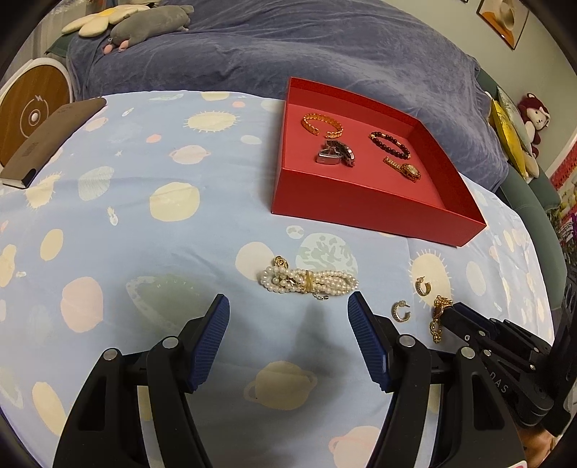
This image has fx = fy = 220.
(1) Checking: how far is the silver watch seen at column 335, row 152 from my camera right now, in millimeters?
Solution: 241 mm
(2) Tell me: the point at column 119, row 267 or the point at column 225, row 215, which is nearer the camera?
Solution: The point at column 119, row 267
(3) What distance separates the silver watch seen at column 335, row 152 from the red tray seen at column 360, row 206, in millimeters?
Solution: 102 mm
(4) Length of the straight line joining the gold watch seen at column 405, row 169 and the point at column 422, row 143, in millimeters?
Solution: 105 mm
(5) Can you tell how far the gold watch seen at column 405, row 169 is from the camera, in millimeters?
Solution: 262 mm
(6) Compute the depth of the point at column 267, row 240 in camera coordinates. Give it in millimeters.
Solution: 169 mm
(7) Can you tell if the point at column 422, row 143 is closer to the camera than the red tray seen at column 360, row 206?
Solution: No
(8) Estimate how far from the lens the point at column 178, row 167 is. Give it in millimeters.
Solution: 186 mm
